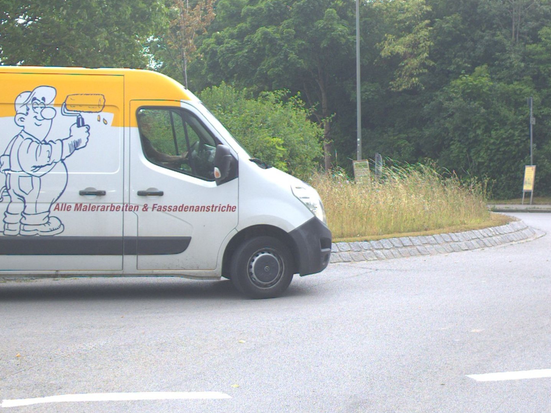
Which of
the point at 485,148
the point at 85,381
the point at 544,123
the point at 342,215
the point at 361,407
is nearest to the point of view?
the point at 361,407

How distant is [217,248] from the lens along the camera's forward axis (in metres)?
14.0

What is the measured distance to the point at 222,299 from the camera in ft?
45.6

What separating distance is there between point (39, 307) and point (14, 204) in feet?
3.49

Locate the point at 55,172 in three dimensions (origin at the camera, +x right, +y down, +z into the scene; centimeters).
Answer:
(-223, -34, 1332)

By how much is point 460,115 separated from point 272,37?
23.3ft

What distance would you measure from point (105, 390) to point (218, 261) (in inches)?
199

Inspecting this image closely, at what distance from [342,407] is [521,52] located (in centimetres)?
3904

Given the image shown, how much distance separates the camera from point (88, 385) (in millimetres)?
8867

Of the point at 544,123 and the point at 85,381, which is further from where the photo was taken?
the point at 544,123

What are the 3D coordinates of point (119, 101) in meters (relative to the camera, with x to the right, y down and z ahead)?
(-1.60, -1.07, 13.46)

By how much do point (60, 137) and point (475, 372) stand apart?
18.7 ft

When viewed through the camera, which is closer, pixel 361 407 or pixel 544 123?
pixel 361 407

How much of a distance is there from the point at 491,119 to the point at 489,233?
79.7ft

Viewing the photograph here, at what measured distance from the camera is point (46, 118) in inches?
524

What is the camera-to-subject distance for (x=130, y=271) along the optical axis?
13495 mm

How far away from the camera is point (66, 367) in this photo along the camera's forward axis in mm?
9577

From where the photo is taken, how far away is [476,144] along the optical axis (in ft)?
146

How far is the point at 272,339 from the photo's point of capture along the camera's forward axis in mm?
10914

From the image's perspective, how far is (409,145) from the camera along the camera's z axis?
47.9 meters

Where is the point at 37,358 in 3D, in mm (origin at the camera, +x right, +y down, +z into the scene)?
(-1799, 1143, 9955)

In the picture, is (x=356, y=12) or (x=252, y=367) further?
(x=356, y=12)

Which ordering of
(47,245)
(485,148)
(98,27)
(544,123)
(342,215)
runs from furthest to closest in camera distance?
(485,148)
(544,123)
(98,27)
(342,215)
(47,245)
